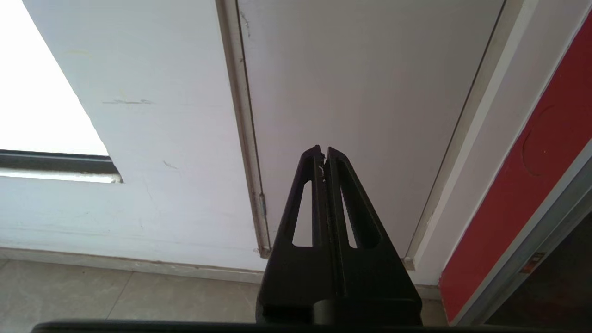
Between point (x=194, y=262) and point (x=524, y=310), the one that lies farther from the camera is point (x=194, y=262).
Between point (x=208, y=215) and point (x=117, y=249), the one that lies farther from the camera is point (x=117, y=249).
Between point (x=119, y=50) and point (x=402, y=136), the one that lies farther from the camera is point (x=402, y=136).
